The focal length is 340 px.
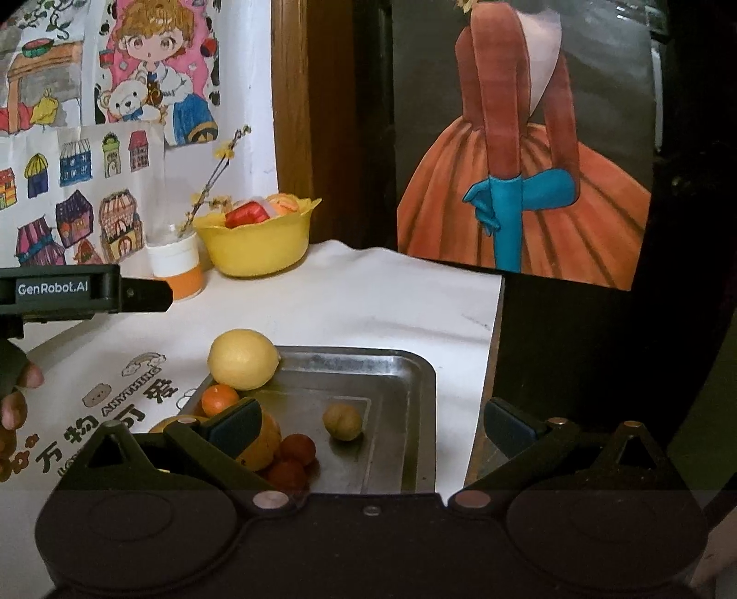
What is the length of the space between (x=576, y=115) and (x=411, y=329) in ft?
1.998

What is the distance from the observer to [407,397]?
10.96 inches

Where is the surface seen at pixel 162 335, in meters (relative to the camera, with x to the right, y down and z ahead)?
(-0.272, 0.024, 0.387)

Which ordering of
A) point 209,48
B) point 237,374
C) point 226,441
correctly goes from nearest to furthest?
point 226,441, point 237,374, point 209,48

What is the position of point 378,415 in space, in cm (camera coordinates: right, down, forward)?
(0.5, 7.7, 26.5)

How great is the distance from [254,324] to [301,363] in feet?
0.390

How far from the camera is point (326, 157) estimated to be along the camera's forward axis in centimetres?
64.8

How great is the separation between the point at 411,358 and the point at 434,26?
2.408ft

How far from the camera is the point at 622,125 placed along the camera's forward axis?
50.5 cm

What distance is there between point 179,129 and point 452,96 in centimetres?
55.5

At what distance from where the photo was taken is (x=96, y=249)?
1.165 ft

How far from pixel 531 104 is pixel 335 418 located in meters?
0.719

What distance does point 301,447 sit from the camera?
0.217 meters

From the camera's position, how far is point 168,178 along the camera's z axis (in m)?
0.461

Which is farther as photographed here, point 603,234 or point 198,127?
point 603,234

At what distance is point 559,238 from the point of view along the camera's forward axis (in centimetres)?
68.6

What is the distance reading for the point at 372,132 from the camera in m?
0.733

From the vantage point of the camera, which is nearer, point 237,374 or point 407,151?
point 237,374

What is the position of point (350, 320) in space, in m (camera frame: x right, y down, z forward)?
(-0.026, 0.004, 0.411)

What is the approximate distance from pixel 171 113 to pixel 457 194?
613 mm

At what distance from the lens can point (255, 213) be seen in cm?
47.7

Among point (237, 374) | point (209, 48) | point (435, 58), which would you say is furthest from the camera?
point (435, 58)

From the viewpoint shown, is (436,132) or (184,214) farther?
(436,132)
